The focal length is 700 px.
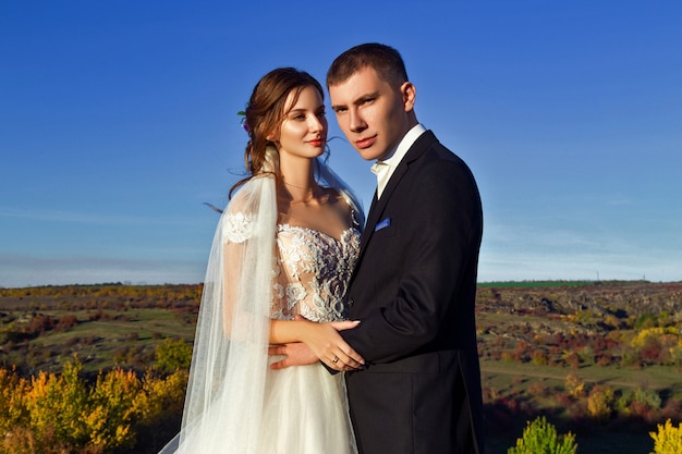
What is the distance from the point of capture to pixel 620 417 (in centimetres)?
1476

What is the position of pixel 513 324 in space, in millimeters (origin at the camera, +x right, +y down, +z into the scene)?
(6223, 3533, 25094)

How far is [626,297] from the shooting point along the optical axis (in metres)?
30.5

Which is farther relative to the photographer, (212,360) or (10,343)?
(10,343)

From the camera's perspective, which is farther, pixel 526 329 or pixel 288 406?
pixel 526 329

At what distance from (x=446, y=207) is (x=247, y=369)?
132 cm

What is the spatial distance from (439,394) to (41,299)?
26.7m

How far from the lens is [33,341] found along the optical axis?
62.3ft

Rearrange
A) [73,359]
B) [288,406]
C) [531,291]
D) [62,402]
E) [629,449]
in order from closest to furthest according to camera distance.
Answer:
[288,406]
[62,402]
[629,449]
[73,359]
[531,291]

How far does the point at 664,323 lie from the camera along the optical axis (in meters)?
25.4

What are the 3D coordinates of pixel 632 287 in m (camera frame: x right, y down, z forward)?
(14.77, 3.09, 35.28)

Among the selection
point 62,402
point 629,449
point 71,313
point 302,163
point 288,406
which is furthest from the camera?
point 71,313

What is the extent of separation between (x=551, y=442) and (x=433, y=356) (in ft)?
19.8

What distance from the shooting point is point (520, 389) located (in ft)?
55.3

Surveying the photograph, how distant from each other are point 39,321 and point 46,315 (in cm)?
95

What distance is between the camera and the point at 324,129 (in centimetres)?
383

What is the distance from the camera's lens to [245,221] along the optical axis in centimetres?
361

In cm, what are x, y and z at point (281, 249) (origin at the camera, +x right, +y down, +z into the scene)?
(-31, 12, 365)

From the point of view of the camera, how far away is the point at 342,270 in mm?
3764

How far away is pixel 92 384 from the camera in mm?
12234

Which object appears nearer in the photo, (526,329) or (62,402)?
(62,402)

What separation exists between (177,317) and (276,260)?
65.5 feet

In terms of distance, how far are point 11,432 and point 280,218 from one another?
7633mm
